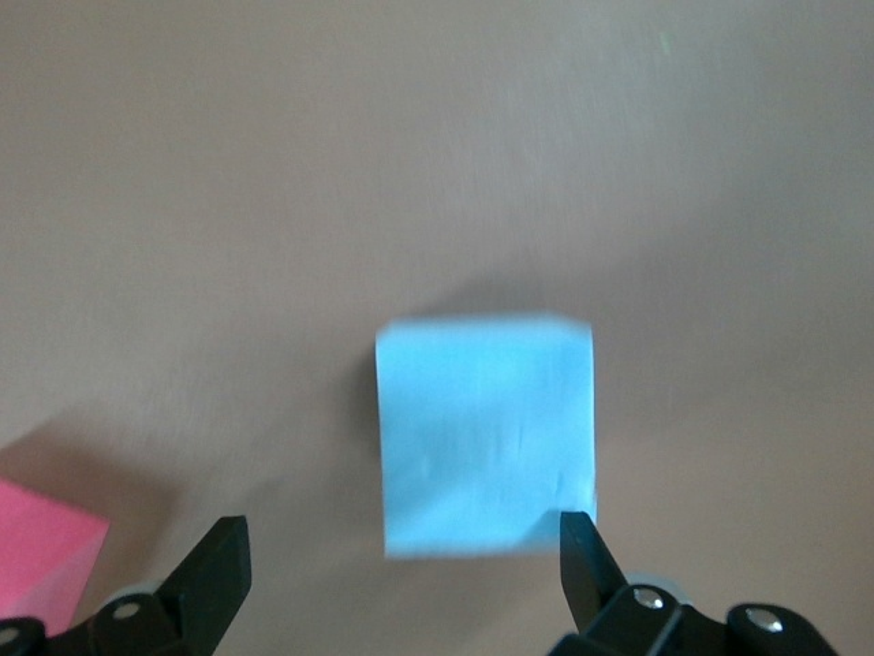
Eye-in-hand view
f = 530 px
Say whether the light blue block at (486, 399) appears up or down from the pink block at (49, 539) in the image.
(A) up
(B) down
(A) up
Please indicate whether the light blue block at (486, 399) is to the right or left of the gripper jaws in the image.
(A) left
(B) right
(B) right
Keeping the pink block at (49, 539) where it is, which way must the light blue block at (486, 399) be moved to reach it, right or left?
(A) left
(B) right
(A) left
